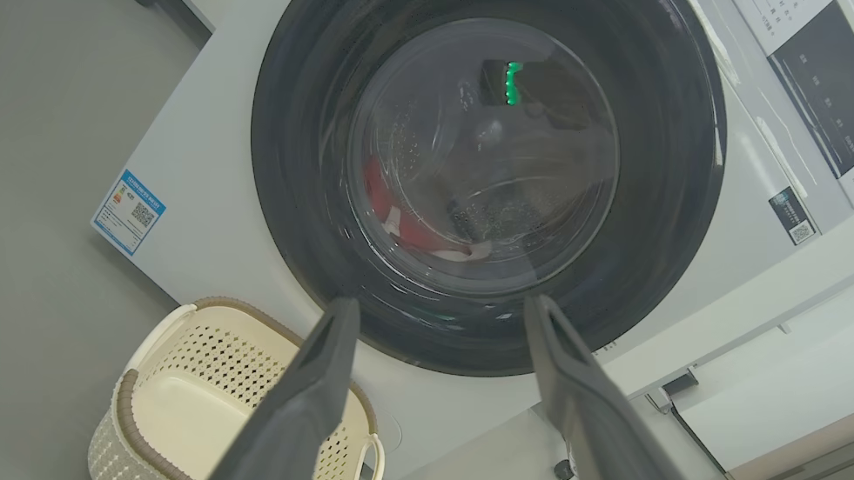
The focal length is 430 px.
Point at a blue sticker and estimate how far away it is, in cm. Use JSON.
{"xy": [132, 210], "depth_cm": 48.2}
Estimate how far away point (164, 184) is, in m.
0.468
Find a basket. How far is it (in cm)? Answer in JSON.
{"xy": [213, 356], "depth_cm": 50.7}
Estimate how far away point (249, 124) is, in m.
0.434
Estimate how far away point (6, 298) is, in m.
0.448
